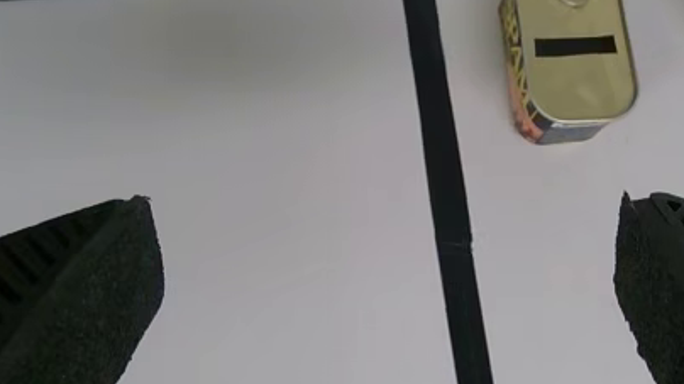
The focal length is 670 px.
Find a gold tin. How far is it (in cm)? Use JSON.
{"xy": [561, 10], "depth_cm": 33.9}
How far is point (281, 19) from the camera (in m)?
0.372
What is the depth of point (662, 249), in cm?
9.7
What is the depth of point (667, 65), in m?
0.389
